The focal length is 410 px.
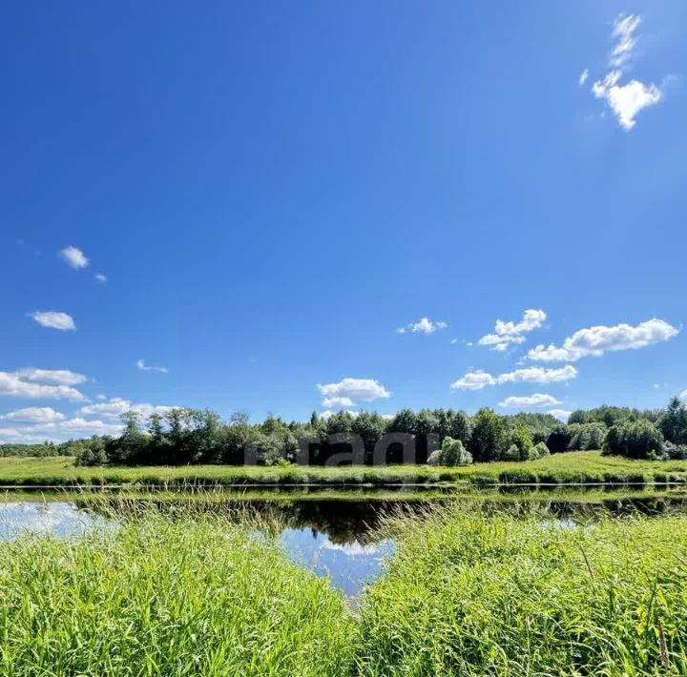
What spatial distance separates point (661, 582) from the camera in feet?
11.6

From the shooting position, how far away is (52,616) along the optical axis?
3.21 meters

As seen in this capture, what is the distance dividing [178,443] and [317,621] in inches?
2165

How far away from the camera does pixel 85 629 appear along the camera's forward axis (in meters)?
3.04

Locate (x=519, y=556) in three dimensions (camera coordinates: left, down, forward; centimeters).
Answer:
(-208, 257, 484)

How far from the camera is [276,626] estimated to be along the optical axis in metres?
4.28

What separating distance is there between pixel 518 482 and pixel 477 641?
102 ft

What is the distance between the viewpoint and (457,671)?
355 centimetres

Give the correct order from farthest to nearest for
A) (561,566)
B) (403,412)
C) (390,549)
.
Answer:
(403,412), (390,549), (561,566)

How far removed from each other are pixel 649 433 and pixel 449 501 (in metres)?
56.6

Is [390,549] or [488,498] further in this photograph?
[488,498]

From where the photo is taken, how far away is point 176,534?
6.31m

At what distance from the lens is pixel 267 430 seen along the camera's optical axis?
213 ft

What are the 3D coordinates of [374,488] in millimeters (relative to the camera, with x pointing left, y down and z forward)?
(-2238, 10846, 29578)

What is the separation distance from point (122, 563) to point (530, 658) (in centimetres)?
391

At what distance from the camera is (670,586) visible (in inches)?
131

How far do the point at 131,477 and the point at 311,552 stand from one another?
2002 centimetres

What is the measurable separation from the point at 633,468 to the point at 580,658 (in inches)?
1626

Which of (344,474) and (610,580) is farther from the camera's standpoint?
(344,474)

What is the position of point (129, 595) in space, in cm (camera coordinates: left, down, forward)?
(190, 228, 363)

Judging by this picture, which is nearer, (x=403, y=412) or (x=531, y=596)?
(x=531, y=596)

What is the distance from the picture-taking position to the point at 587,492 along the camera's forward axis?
87.4ft

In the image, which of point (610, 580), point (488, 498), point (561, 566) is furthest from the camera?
point (488, 498)
